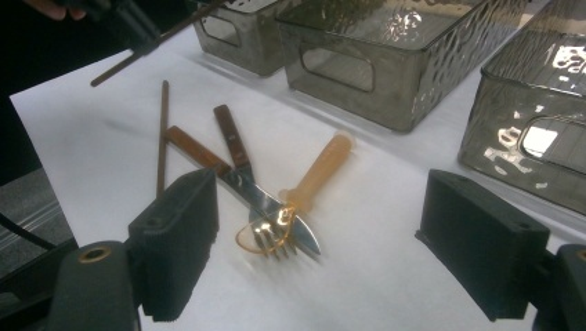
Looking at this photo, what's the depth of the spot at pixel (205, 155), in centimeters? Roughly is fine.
It's 27 cm away.

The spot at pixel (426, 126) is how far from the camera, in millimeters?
265 mm.

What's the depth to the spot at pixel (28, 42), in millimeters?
Around 974 mm.

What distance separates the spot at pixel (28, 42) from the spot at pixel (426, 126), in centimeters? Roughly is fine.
126 cm

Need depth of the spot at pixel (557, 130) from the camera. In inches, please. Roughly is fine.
Maybe 7 in.

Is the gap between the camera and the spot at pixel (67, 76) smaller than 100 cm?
Yep.

